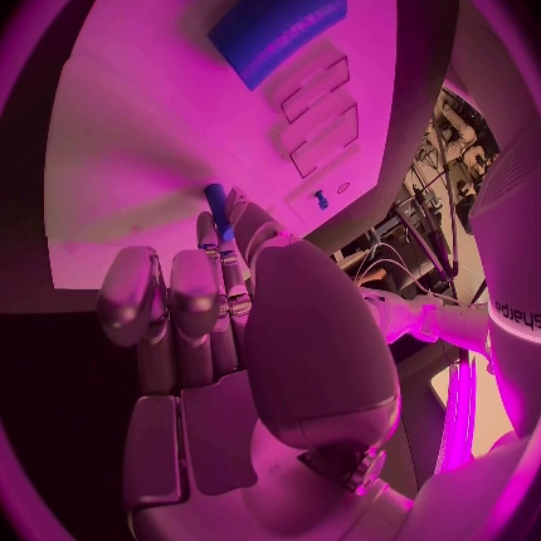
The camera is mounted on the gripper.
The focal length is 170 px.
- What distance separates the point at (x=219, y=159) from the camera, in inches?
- 4.7 in
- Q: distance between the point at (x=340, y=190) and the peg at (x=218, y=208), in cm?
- 19.9 cm
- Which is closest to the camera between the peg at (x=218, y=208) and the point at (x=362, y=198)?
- the peg at (x=218, y=208)
